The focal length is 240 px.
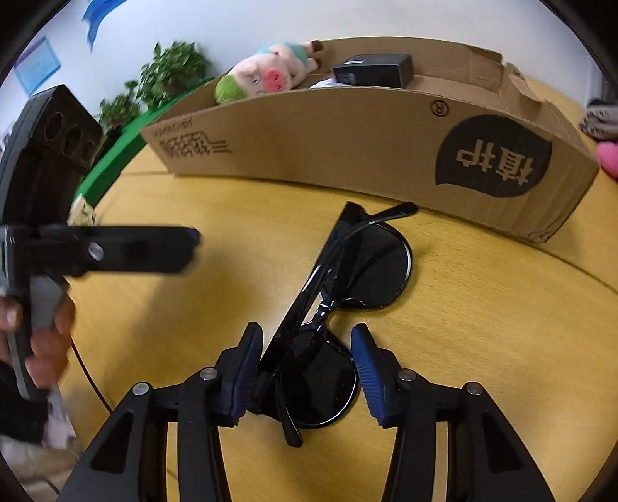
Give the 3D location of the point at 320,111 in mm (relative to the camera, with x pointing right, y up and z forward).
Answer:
(8, 91, 119)

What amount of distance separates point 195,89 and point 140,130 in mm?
990

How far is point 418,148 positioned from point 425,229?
0.185 feet

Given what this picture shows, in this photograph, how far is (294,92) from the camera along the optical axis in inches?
4.44

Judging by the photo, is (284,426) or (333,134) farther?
(333,134)

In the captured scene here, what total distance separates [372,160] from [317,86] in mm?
218

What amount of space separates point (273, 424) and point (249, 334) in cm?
5.9

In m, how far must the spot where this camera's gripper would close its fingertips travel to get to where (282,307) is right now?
0.025

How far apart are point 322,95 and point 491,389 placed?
0.617 ft

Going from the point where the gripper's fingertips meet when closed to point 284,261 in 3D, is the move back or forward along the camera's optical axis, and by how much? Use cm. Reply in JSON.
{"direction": "forward", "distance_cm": 3.4}

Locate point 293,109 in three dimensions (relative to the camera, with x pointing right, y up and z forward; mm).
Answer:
(-8, 98, 125)

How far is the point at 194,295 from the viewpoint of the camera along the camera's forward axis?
0.171 metres

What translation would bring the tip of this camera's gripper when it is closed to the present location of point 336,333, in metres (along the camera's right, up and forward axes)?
(0.016, -0.001, 0.000)

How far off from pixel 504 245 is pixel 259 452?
0.204 meters

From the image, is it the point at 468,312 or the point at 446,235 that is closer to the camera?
the point at 468,312

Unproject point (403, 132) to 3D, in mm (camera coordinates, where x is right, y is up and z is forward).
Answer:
(53, 72, 107)

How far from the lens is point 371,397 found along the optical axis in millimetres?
77

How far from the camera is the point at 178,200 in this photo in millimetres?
252

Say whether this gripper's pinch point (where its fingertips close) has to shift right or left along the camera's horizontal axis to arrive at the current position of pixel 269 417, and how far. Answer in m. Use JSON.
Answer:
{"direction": "left", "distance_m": 0.022}

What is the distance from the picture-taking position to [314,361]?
12.1 centimetres

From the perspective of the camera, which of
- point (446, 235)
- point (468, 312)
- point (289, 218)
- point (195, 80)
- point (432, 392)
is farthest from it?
point (195, 80)

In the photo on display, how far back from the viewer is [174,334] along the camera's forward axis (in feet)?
0.519

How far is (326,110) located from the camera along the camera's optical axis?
0.383 ft

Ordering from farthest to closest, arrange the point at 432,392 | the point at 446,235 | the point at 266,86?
the point at 266,86
the point at 446,235
the point at 432,392

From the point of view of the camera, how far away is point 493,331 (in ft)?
0.332

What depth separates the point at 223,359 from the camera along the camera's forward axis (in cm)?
8.6

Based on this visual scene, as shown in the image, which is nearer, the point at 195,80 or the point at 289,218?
the point at 289,218
